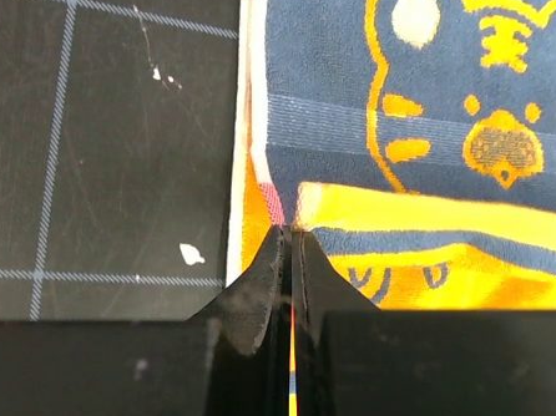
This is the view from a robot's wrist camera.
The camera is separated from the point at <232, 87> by 21.2 cm.
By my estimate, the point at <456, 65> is 23.2 cm from the camera.
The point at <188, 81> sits 20.6 cm from the camera.
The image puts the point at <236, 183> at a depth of 21.7 cm.
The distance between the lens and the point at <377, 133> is 22.2 cm.
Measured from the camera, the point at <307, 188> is 15.4 cm away.
